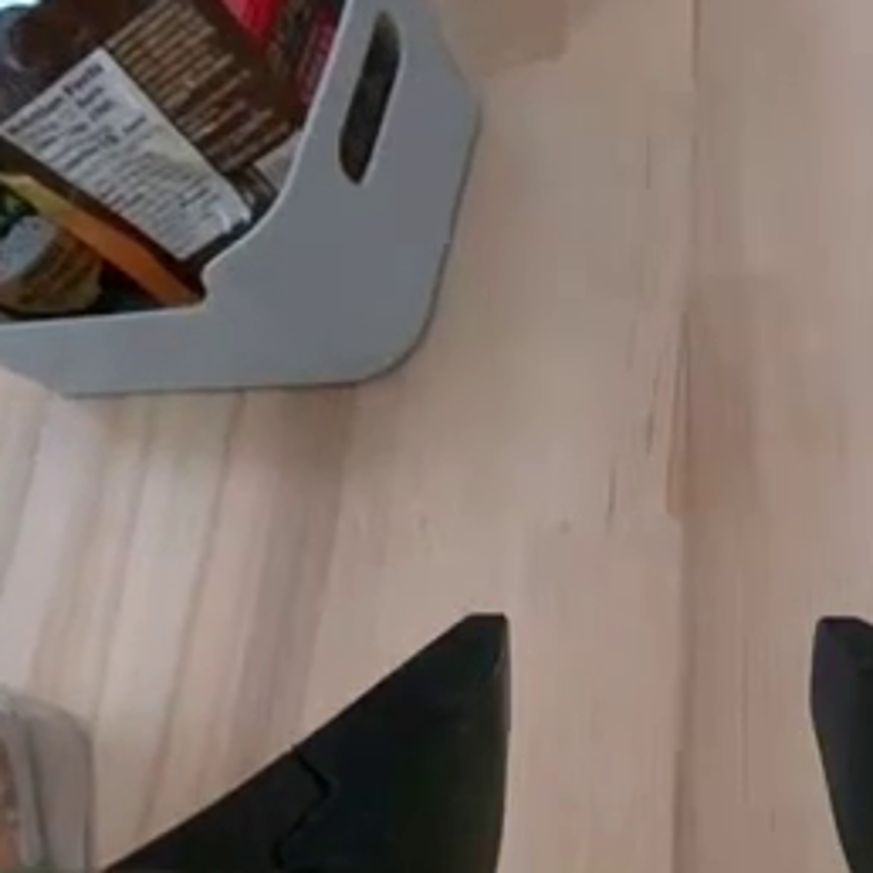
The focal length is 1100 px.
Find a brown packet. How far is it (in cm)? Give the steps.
Position in the image: (120, 89)
Endpoints: (59, 187), (232, 14)
Size in pixels = √((232 - 59)² + (187 - 14)²) = 245 px
Real size ≈ 7.3 cm
Depth = focal length × real size / size in pixels = 1100 × 7.3 / 245 = 32.8 cm
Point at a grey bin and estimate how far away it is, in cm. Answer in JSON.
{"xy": [323, 289], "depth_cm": 31.3}
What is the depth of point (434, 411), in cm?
34.3
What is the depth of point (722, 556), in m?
0.286
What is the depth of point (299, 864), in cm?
6.1
